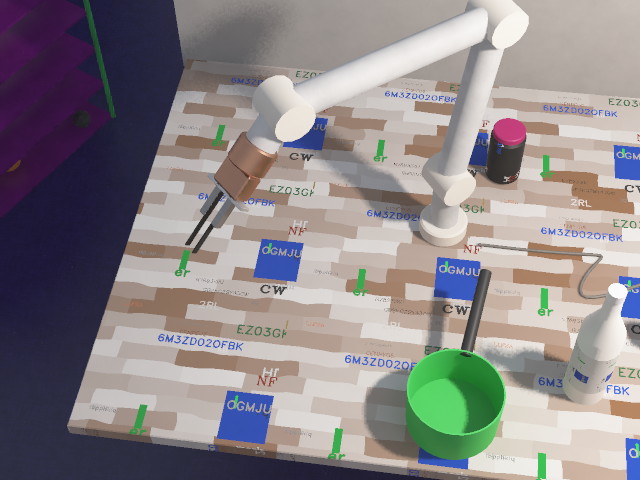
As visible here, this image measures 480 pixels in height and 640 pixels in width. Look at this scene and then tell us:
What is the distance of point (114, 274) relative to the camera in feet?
10.051

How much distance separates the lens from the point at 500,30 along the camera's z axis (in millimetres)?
1719

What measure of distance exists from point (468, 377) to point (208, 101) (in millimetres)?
909

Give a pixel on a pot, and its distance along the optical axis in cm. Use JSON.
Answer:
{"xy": [456, 394], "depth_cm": 190.6}

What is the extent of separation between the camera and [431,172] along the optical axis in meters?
2.012

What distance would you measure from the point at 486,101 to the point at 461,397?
534 mm

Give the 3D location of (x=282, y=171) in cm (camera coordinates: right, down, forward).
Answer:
(-8.0, -14.7, 225.5)

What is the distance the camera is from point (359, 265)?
82.51 inches

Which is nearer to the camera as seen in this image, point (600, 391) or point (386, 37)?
point (600, 391)

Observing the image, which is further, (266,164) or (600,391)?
(600,391)

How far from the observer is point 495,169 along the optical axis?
7.184ft

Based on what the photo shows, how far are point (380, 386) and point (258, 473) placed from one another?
2.800 ft

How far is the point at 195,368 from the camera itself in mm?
1953

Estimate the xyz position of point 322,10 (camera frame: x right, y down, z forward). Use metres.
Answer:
(0.005, -0.504, 2.309)

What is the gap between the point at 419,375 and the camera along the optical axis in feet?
6.153

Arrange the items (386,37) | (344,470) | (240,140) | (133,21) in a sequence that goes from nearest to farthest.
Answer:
(240,140) < (386,37) < (344,470) < (133,21)

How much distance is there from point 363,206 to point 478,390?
0.486 m

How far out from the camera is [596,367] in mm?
1793
